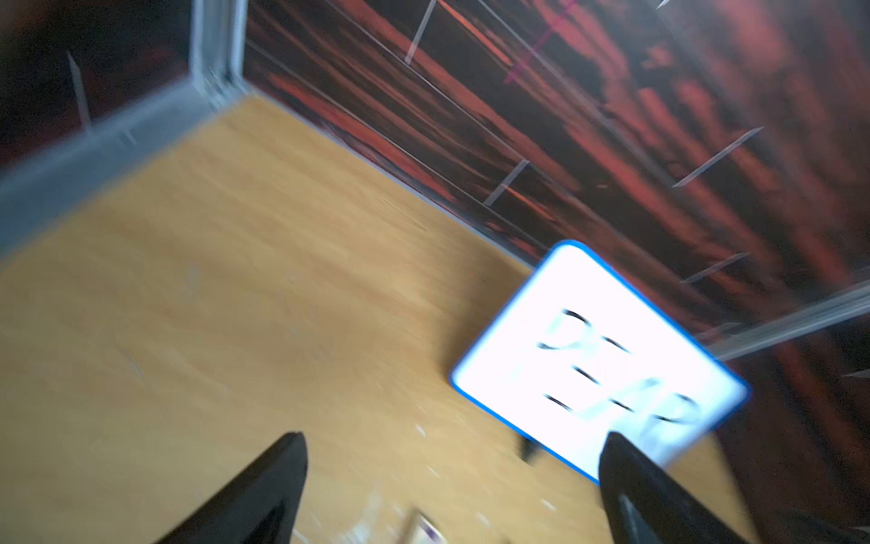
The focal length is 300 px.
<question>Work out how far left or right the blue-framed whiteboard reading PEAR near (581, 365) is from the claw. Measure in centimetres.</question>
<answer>15.9 cm right</answer>
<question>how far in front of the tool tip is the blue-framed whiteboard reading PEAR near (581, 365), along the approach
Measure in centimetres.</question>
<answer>20.1 cm</answer>
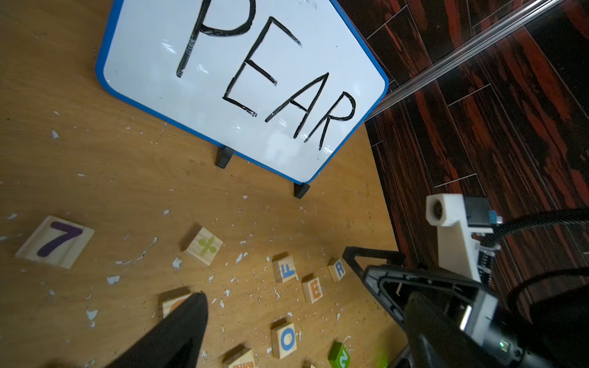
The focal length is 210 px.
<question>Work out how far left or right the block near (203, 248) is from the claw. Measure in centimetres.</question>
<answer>10.9 cm left</answer>
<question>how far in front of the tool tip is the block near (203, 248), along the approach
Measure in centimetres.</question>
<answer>11.8 cm</answer>
